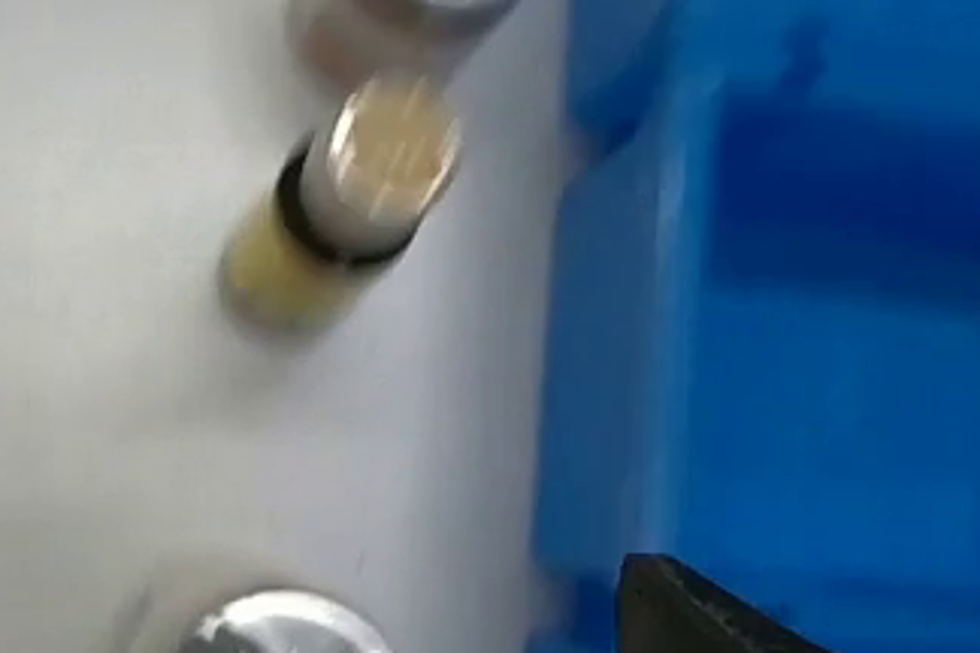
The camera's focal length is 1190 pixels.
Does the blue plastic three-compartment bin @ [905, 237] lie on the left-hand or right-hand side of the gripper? right
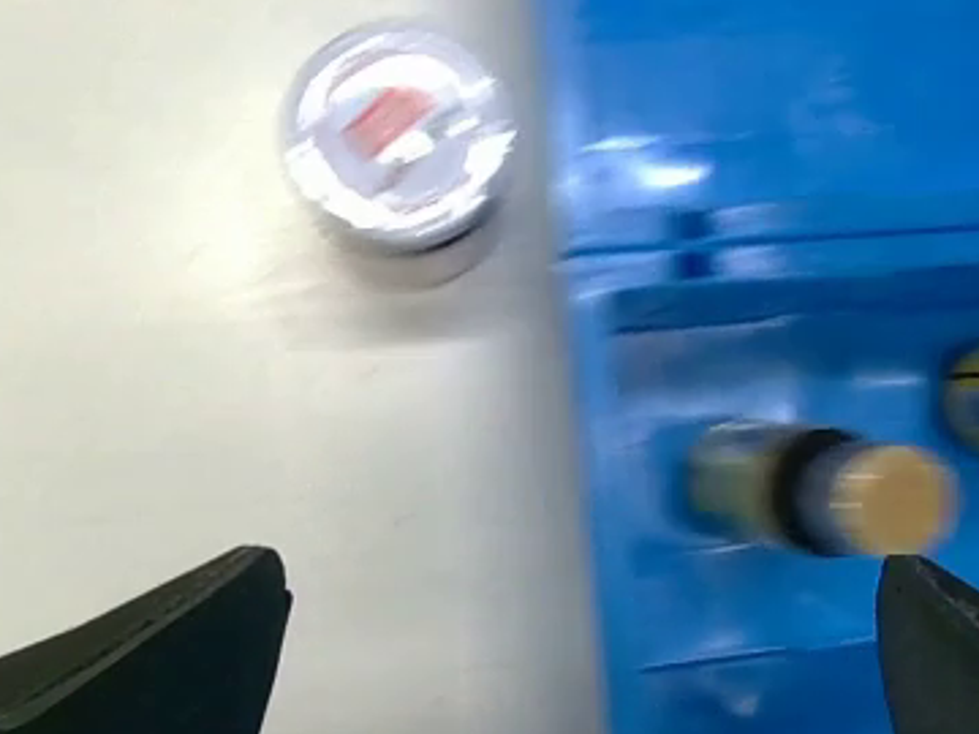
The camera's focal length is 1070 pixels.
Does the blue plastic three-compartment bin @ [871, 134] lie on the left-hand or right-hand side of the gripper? right
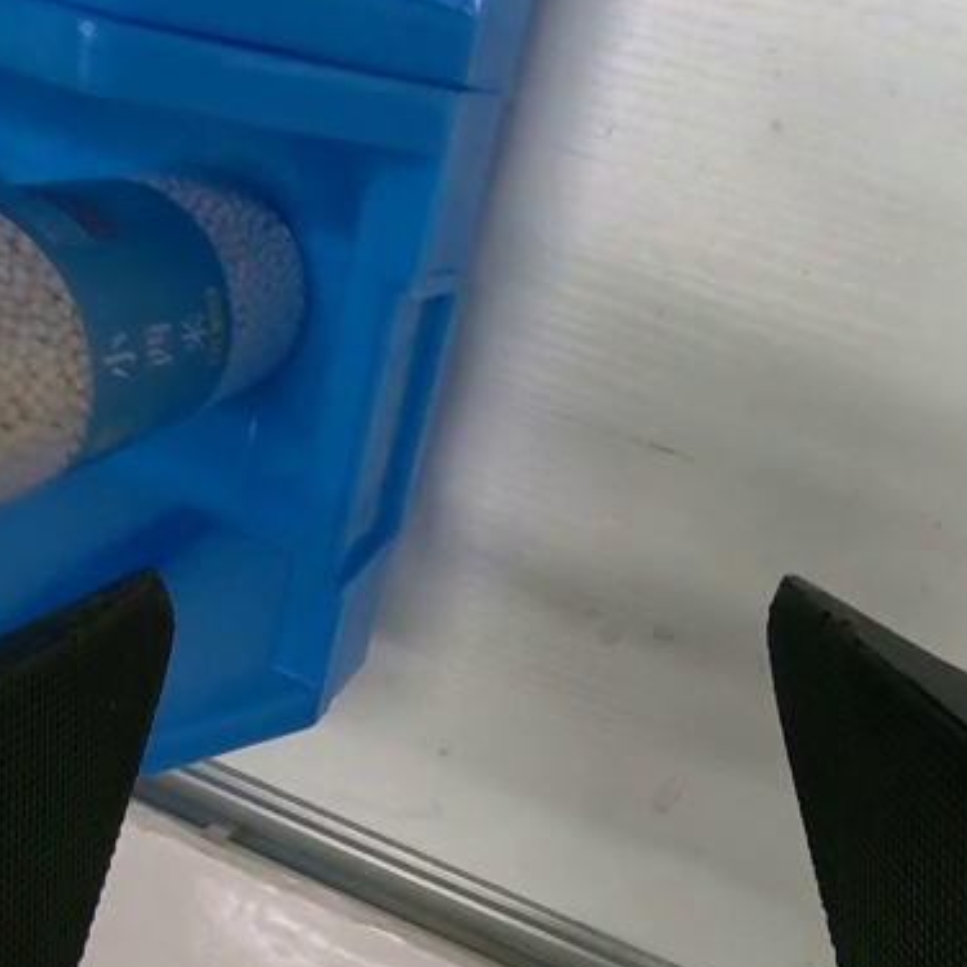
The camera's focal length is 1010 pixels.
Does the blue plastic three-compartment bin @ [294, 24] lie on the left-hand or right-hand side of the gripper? left
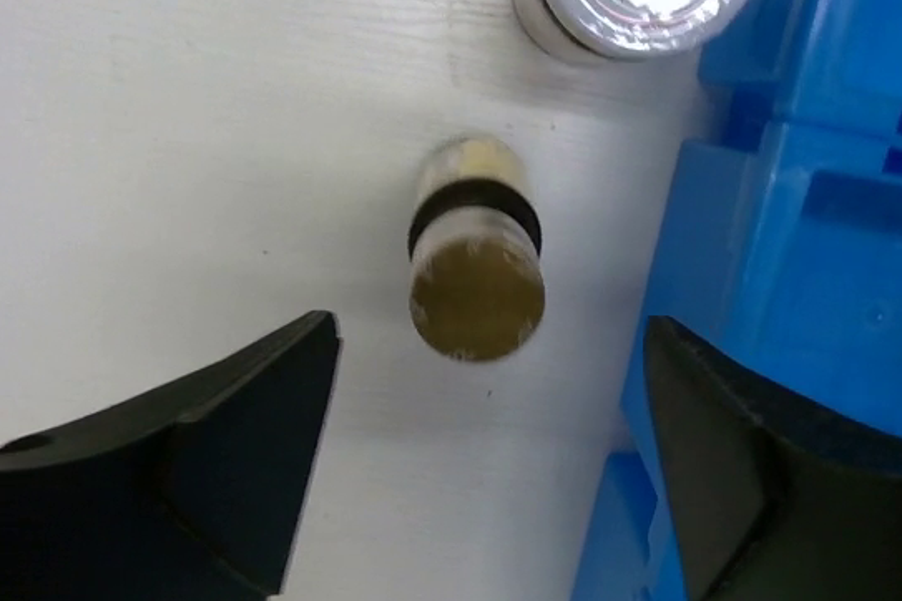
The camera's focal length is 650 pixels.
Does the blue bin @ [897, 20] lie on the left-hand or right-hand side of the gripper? right
